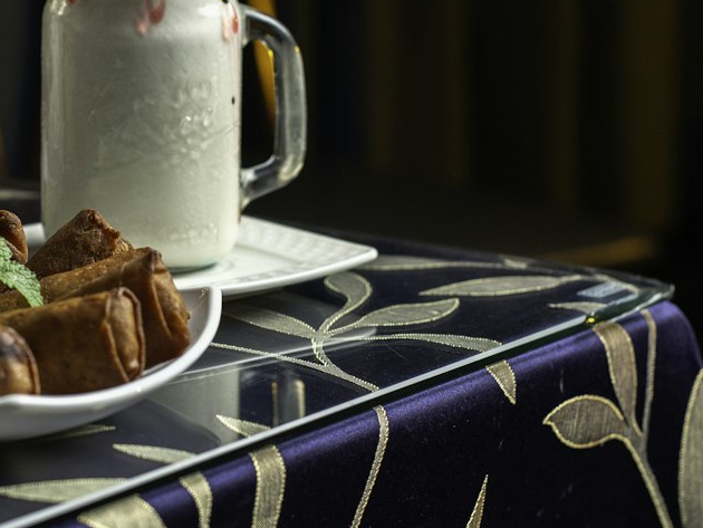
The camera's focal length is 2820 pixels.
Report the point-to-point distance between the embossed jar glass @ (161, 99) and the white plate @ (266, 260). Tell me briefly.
9.2 centimeters or so.
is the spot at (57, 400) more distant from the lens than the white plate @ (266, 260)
No
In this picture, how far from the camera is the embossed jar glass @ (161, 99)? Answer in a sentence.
The depth is 116.6 centimeters.
